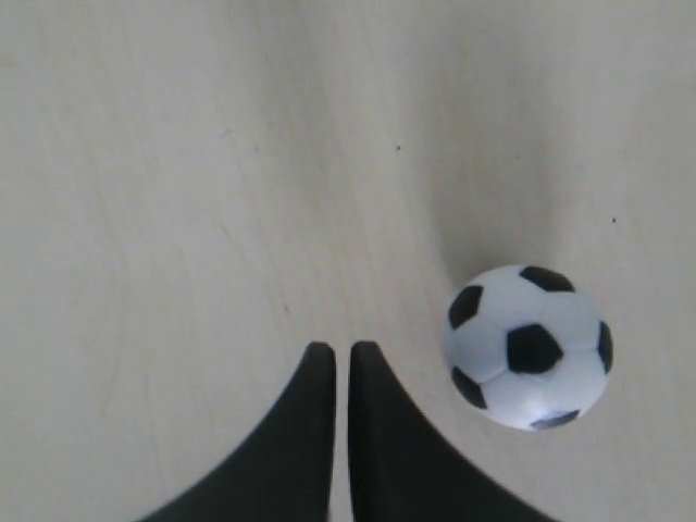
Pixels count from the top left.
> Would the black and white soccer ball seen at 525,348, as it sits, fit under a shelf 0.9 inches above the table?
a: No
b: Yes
a: No
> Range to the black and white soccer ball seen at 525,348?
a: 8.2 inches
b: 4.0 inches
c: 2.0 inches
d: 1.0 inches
b: 4.0 inches
